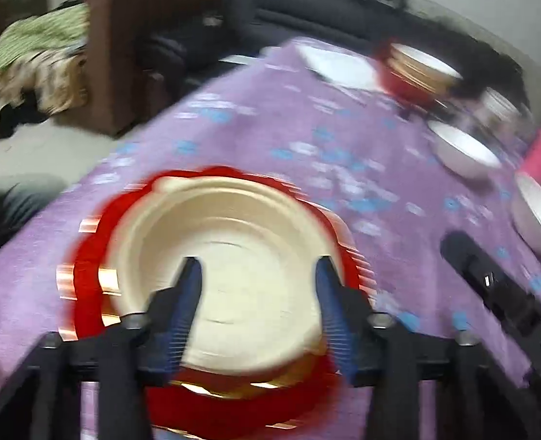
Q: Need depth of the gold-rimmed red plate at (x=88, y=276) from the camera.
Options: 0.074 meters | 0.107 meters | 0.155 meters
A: 0.155 meters
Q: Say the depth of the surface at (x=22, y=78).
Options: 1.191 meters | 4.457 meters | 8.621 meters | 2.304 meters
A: 1.191 meters
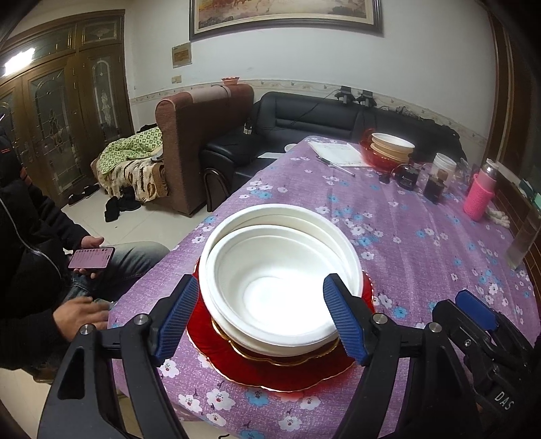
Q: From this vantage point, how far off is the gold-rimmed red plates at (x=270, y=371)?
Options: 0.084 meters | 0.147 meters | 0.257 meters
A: 0.147 meters
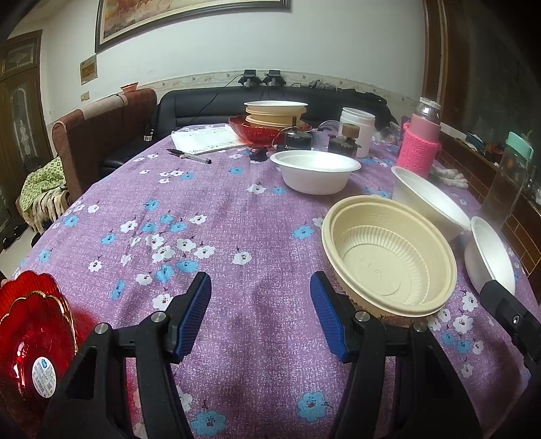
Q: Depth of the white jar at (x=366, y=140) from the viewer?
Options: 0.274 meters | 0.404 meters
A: 0.404 meters
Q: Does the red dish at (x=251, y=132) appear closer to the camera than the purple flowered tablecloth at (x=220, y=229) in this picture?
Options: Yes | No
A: No
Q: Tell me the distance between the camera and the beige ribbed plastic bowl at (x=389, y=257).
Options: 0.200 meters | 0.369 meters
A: 0.200 meters
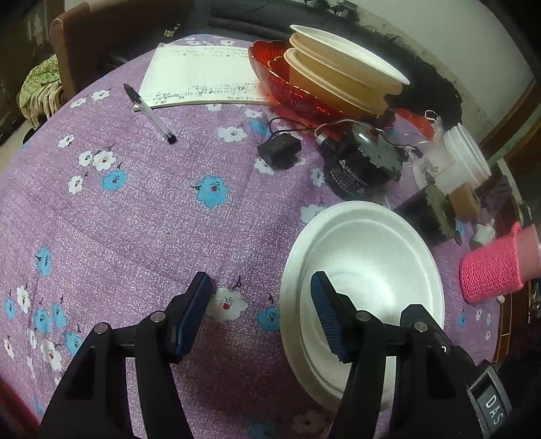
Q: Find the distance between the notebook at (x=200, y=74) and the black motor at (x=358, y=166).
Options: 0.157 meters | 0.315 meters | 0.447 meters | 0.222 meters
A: 0.222 meters
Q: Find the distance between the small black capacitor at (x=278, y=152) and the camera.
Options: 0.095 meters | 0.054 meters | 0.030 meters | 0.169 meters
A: 0.169 meters
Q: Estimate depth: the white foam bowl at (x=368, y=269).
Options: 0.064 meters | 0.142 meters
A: 0.142 meters
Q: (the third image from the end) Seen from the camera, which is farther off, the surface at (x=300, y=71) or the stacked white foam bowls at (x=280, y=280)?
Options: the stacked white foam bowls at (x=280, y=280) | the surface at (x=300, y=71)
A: the surface at (x=300, y=71)
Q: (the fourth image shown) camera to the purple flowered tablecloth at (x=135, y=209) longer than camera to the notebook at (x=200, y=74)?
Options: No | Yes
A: No
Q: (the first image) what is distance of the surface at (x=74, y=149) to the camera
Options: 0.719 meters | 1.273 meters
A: 1.273 meters
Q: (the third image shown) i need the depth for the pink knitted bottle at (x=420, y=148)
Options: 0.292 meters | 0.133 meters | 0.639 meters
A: 0.292 meters
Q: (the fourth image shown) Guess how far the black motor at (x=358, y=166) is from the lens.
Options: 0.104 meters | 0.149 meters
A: 0.149 meters
